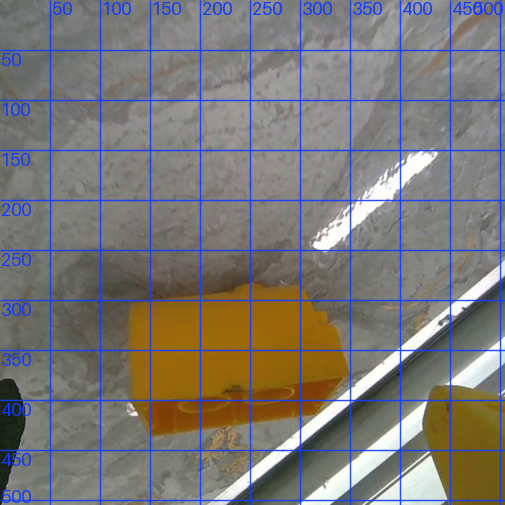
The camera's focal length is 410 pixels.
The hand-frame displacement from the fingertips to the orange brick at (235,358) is 0.3 centimeters to the right, 1.1 centimeters up and 0.4 centimeters forward.
